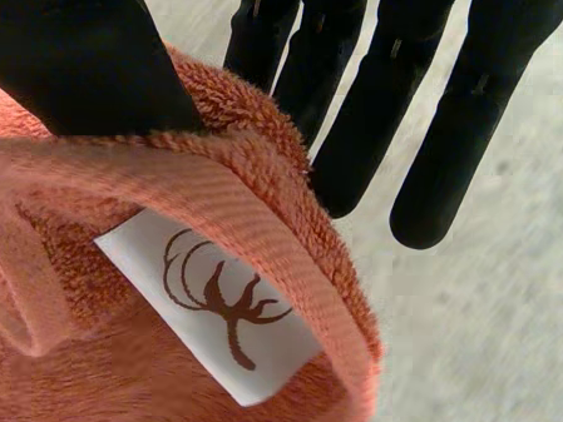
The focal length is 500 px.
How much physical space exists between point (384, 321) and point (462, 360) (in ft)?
0.27

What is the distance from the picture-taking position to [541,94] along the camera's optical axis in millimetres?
520

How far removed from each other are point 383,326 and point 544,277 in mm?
165

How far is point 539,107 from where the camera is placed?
51.7 cm

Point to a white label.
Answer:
(211, 303)

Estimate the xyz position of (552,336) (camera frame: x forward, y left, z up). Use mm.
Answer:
(478, -262, -122)

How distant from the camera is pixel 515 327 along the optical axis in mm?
484

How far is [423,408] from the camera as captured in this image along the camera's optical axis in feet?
1.58

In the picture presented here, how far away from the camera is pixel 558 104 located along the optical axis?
0.52 meters

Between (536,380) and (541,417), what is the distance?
0.115ft

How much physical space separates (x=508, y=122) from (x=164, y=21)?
1.305ft

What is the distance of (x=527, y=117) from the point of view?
1.697ft

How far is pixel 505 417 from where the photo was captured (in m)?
0.47

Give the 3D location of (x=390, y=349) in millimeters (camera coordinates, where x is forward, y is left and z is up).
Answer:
(496, -110, -140)

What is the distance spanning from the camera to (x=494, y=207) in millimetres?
506
